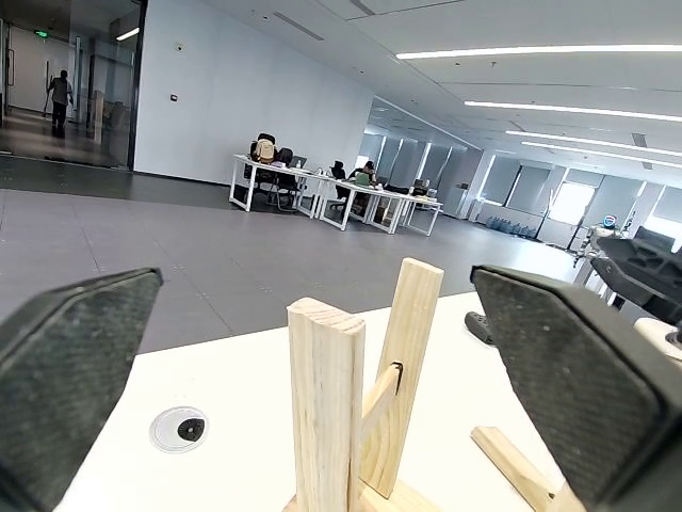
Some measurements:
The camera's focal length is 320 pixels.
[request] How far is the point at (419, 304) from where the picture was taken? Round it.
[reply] 8 inches
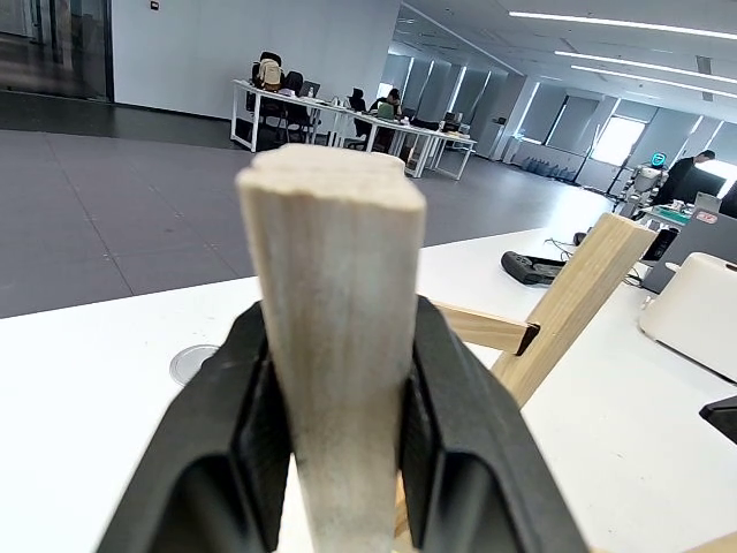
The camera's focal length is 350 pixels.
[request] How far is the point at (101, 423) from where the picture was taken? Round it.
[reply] 10 inches
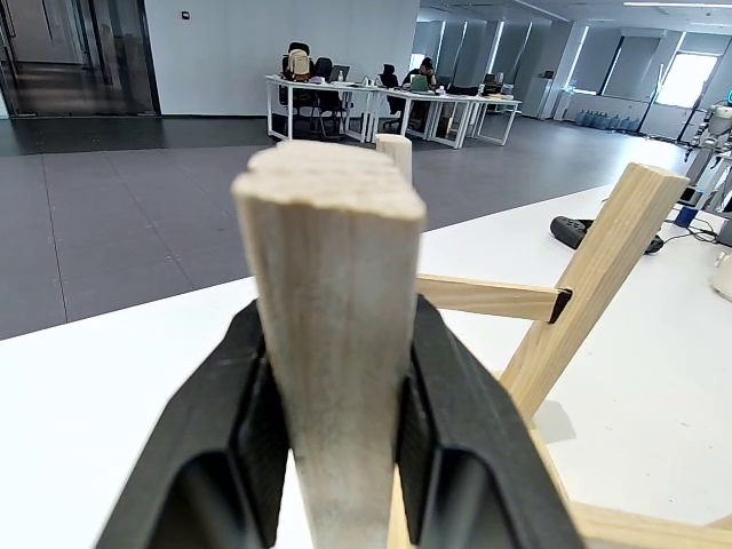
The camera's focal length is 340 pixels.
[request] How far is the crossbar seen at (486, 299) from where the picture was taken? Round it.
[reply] 9 inches
